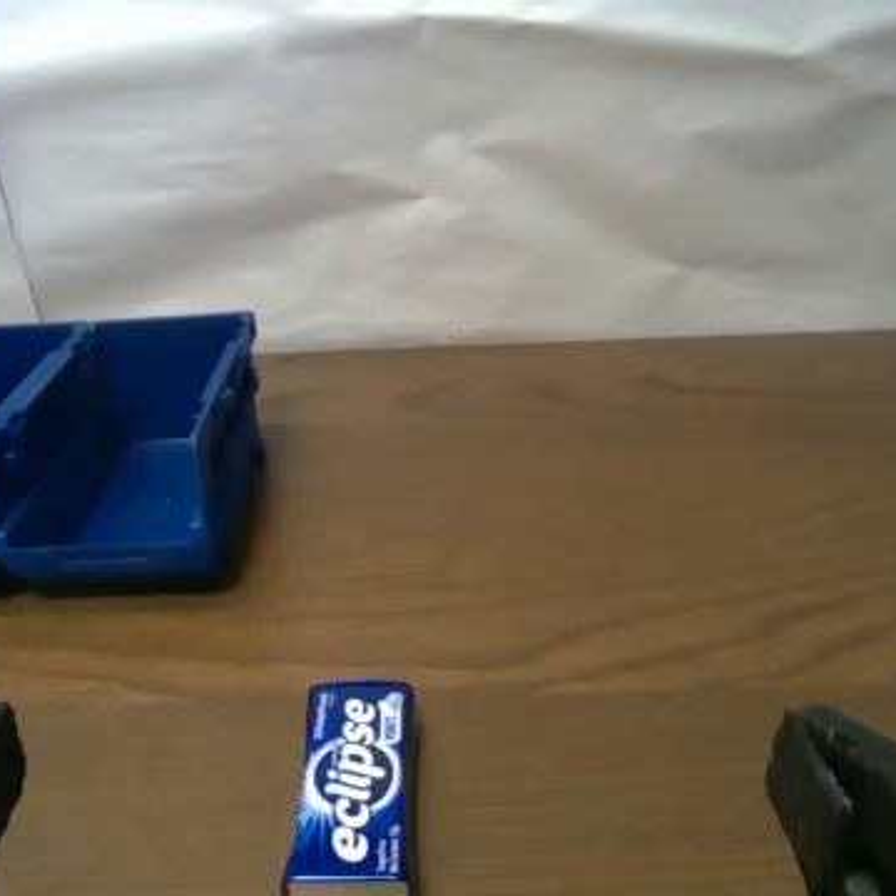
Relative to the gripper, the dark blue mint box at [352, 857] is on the left.
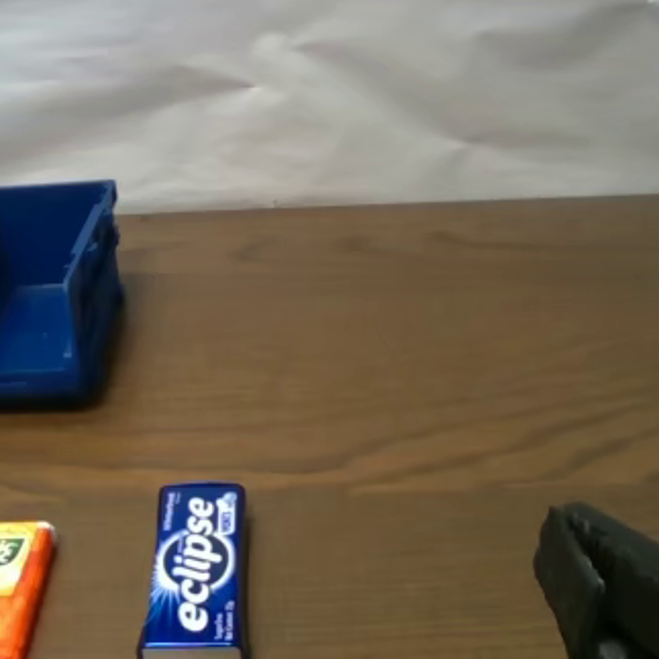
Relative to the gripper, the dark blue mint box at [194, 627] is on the left.
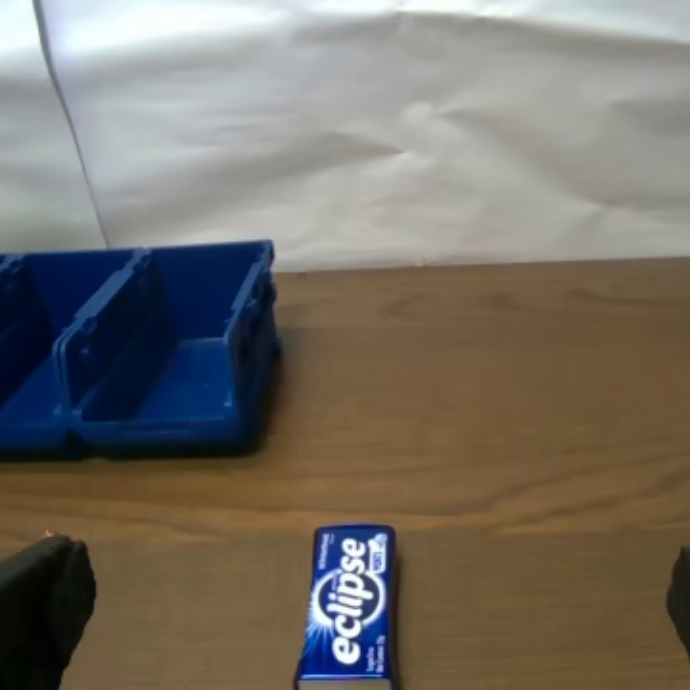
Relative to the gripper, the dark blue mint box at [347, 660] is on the left.
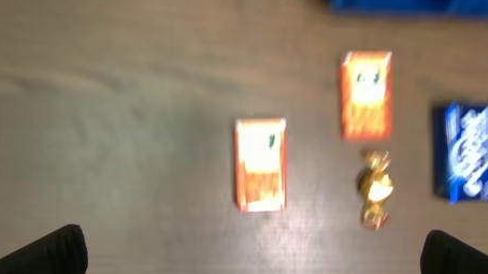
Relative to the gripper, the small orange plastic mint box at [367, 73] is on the right.
